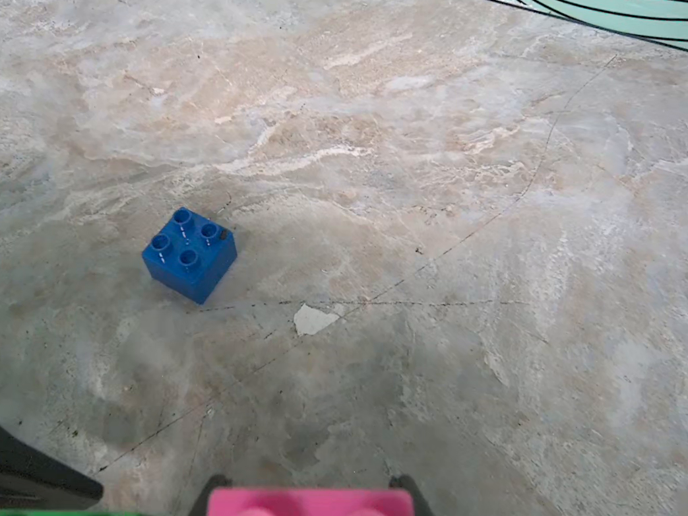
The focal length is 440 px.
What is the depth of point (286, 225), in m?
0.246
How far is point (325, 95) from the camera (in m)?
0.307
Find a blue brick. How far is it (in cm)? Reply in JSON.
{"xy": [189, 253], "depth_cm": 21.1}
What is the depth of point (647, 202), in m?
0.261
